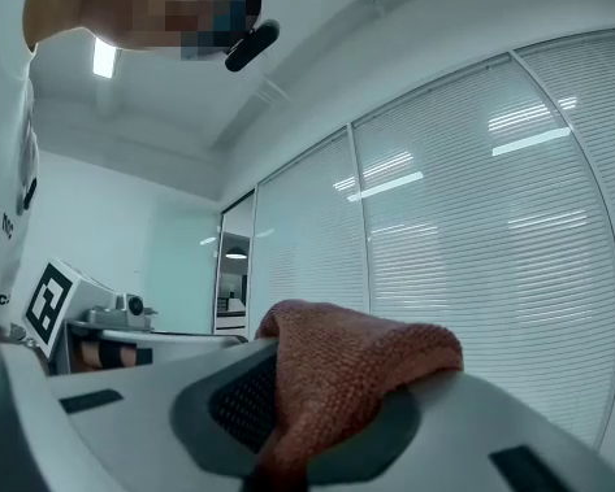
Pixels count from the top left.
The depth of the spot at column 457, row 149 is 0.71 m.
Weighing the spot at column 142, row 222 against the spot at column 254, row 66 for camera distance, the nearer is the spot at column 254, row 66.
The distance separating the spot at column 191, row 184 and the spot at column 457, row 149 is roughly 2.55 m.
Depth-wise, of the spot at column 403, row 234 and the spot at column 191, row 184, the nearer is the spot at column 403, row 234.
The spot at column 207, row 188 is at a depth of 2.27 m.
